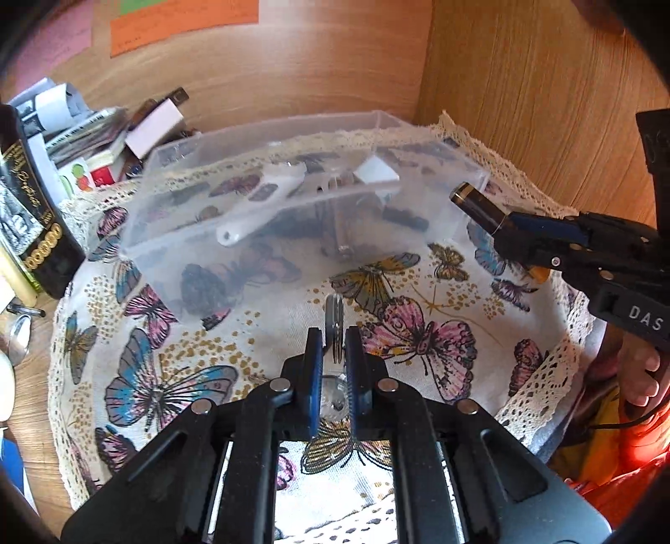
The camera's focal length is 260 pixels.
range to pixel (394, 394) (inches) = 3
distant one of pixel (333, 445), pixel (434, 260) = pixel (434, 260)
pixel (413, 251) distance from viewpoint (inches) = 8
